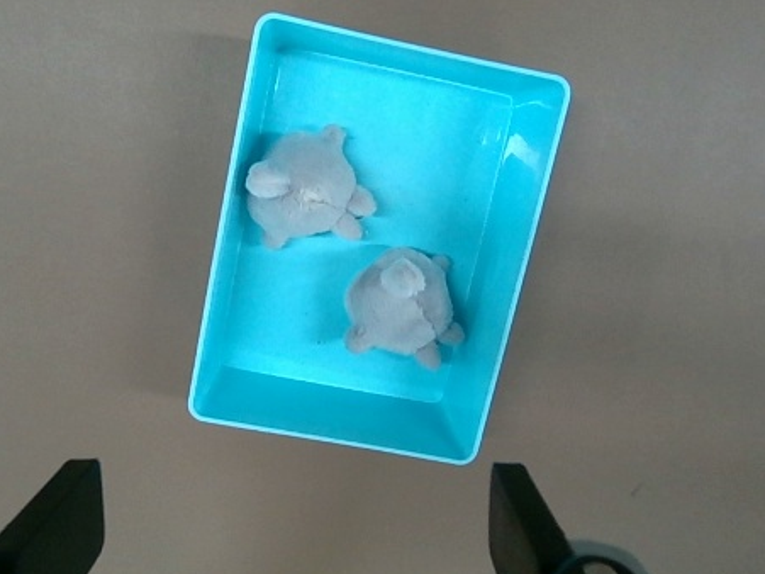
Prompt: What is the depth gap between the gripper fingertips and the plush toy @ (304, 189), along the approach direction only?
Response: Still 37.2 centimetres.

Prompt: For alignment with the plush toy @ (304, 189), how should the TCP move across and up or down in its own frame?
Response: The gripper should go 1.7 centimetres to the left and 8.0 centimetres up.

